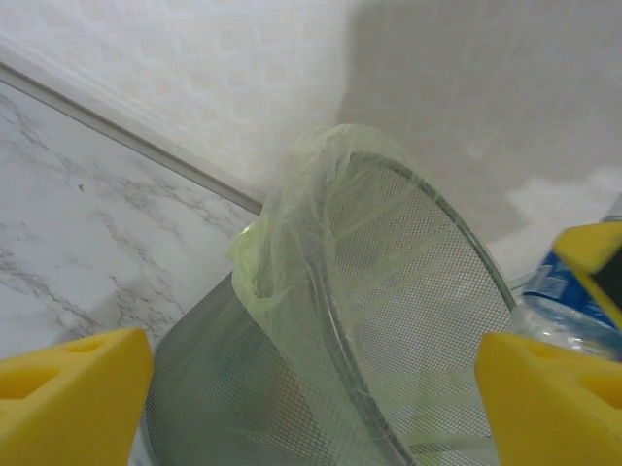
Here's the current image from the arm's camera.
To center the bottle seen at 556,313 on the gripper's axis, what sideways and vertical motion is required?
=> 0.138 m to the right, then 0.073 m down.
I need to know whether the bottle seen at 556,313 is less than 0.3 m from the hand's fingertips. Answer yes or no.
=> Yes.
